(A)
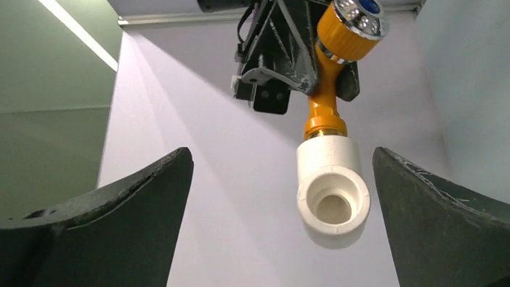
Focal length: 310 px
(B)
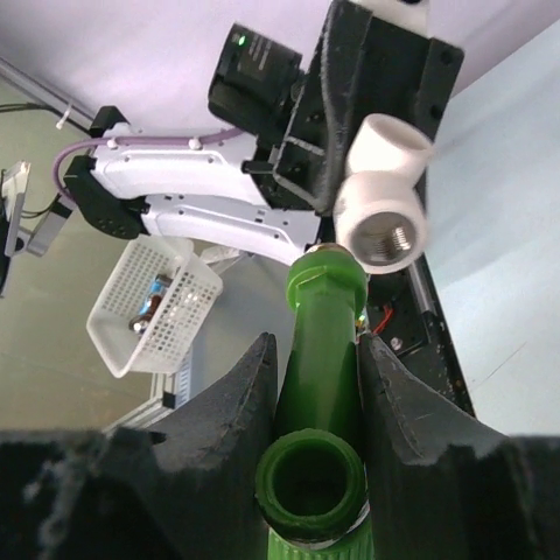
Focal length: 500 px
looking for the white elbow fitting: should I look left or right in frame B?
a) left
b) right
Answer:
b
